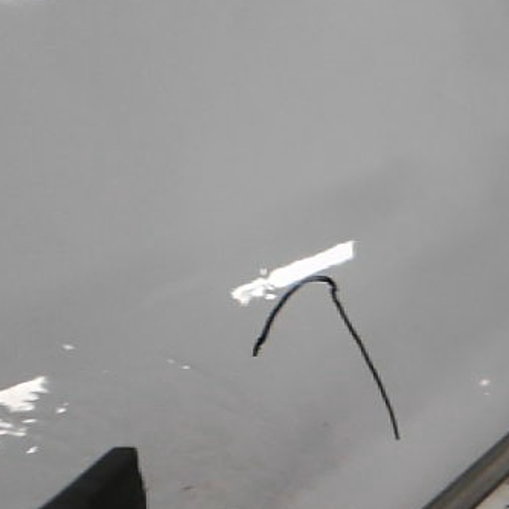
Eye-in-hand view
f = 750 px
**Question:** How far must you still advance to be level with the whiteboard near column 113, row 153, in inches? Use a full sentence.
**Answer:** The approach-axis offset between the TCP and the whiteboard near column 113, row 153 is 8.4 inches.

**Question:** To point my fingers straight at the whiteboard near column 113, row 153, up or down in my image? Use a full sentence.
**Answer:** In the camera picture, the vertical way to aim at the whiteboard near column 113, row 153 is up.

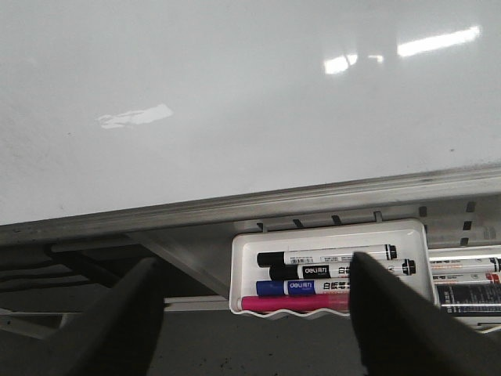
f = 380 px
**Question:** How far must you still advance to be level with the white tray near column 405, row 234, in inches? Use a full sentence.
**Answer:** The approach-axis offset between the TCP and the white tray near column 405, row 234 is 9.3 inches.

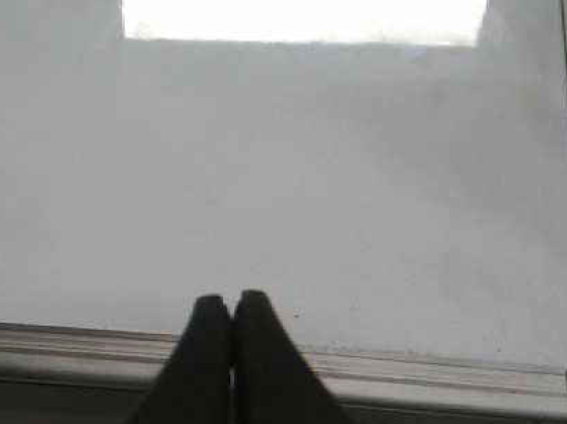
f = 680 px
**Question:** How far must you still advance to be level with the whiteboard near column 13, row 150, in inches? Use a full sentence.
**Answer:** The approach-axis offset between the TCP and the whiteboard near column 13, row 150 is 7.4 inches.

